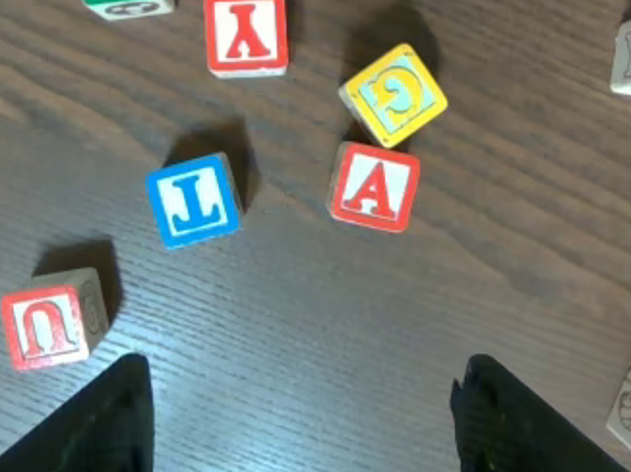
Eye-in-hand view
If this photo were flipped top to bottom, would the red-lettered cube at pixel <246, 16> appear to the right or left of the yellow cube at pixel <393, 97>?
=> Left.
If the image were rotated 90 degrees counterclockwise, would the yellow cube at pixel <393, 97> be above or below the red-lettered cube at pixel <246, 16>?
=> Above.
